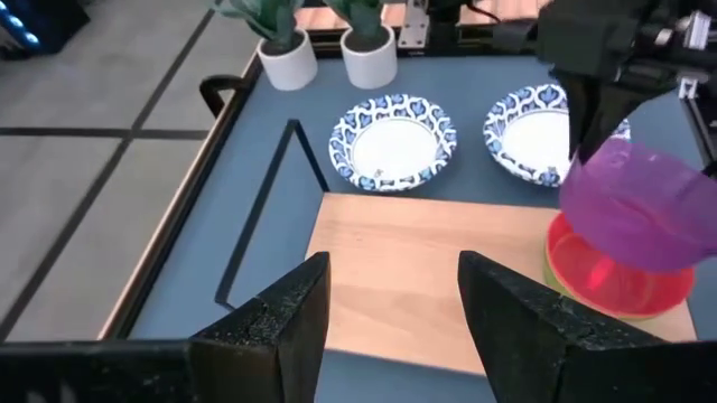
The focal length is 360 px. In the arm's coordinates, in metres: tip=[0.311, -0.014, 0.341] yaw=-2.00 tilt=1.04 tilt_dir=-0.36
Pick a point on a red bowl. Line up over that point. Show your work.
Red bowl: pixel (615, 279)
Going straight down, the gripper lands: below the picture
Error right in the picture: about 0.206 m
Error up in the picture: about 0.111 m
Picture right, in the arm's axes = (cos(yaw), sin(yaw)) = (cos(-2.00), sin(-2.00)) = (-0.416, -0.909)
Picture up, in the arm's axes = (-sin(yaw), cos(yaw)) = (0.909, -0.416)
Move = error right * picture right + error up * picture up = 0.206 * (-0.416, -0.909) + 0.111 * (0.909, -0.416) = (0.015, -0.233) m
New position = tip + move = (0.311, -0.014) + (0.015, -0.233) = (0.326, -0.247) m
Distance to move = sqrt(0.015^2 + (-0.233)^2) = 0.233 m
Already lined up (within 0.02 m)? 0.233 >= 0.02, so no
